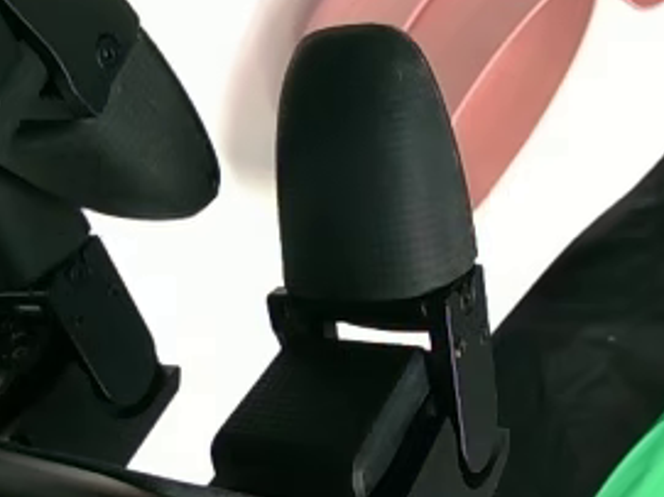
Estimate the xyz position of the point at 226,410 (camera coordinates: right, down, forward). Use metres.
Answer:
(-0.047, 0.074, 0.437)

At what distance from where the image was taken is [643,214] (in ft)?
3.096

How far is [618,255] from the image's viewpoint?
92.6 cm

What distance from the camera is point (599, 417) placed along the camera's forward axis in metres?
0.890

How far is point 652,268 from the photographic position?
0.916 m

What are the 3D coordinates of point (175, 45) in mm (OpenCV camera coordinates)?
(-50, -64, 316)

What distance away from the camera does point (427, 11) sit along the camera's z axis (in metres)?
0.315

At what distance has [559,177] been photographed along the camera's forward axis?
600 mm

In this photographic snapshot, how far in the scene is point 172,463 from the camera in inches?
16.79

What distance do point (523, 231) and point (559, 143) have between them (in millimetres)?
59

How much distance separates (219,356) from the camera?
16.30 inches

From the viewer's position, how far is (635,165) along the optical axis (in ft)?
2.258

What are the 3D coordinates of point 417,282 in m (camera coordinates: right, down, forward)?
(0.011, 0.005, 0.124)
